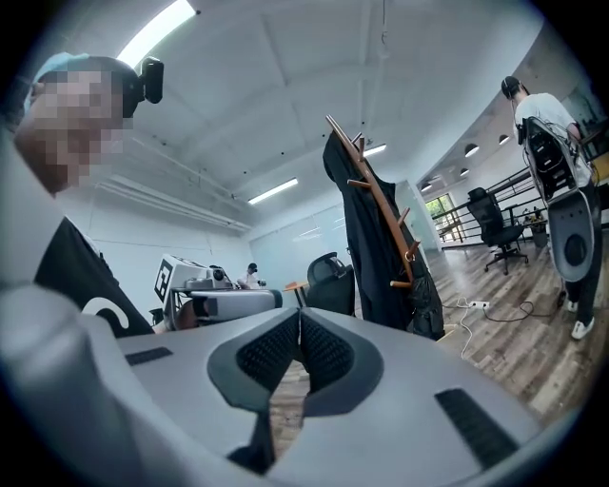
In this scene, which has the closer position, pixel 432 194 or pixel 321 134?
pixel 321 134

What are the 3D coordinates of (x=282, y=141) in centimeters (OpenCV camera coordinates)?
(-49.4, -220.3, 278.8)

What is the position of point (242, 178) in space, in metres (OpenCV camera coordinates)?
(-1.635, -1.644, 3.431)

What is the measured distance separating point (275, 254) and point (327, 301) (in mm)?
3504

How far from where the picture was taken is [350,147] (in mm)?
512

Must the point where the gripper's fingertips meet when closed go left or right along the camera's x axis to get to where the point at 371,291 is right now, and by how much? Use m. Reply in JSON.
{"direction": "right", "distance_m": 0.239}

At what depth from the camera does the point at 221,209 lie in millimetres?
3536

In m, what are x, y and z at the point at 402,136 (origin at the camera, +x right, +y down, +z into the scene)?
(2.717, -2.917, 3.029)

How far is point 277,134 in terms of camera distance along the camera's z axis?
2576mm

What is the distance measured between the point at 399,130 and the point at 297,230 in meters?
4.064

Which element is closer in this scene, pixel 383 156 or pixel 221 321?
pixel 221 321

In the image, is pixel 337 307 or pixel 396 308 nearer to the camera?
pixel 396 308

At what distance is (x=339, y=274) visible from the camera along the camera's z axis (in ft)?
2.862

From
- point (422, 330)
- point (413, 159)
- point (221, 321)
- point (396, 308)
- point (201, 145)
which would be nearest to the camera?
point (221, 321)

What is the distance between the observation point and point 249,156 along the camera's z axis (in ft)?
9.430

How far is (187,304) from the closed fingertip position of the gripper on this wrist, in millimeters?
146

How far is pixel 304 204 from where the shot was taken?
419.7cm

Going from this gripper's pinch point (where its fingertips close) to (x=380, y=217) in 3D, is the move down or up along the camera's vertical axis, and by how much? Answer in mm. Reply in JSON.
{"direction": "up", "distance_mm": 138}

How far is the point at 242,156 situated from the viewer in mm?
2791

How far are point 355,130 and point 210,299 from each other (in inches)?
165.88

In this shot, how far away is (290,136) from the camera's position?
273.1 centimetres

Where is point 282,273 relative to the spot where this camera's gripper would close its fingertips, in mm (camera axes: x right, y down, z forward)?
(-633, 878, 3915)

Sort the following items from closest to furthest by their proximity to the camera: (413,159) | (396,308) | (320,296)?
(396,308), (320,296), (413,159)

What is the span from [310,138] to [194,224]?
133.47 inches

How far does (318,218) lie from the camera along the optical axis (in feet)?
13.298

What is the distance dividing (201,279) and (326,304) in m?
0.749

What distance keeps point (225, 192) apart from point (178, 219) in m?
1.360
